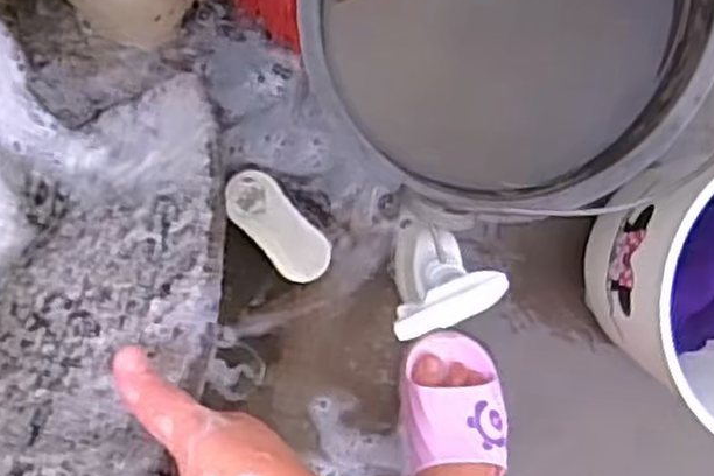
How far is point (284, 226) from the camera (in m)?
0.820
